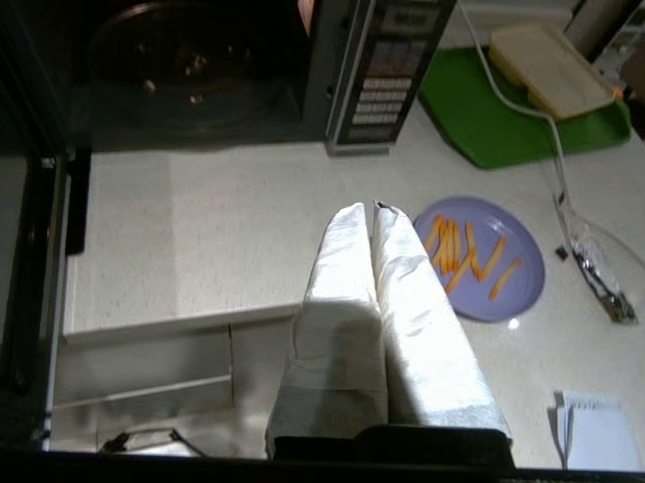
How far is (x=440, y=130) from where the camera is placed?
753 millimetres

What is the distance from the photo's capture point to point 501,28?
2.911 ft

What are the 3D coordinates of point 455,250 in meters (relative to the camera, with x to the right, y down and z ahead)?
(0.195, 0.014, 0.628)

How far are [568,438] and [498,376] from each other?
10.1 centimetres

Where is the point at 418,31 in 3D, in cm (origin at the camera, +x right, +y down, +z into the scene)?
(11.0, -24.0, 48.9)

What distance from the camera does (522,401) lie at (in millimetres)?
532

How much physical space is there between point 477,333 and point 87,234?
534 mm

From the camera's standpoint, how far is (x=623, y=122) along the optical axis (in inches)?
31.04

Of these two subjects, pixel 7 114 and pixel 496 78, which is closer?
pixel 7 114

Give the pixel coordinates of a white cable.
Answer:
(557, 155)

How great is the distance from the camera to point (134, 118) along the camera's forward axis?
0.592 m

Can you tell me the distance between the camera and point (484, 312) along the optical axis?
0.585 metres

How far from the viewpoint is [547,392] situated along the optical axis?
543 mm

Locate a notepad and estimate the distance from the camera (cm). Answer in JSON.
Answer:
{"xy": [597, 430], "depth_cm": 51.1}

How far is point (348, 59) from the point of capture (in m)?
0.519

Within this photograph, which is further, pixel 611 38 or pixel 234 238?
pixel 611 38

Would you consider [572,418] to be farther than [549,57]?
No

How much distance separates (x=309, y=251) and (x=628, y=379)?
462mm

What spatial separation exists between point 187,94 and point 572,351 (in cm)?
64.1
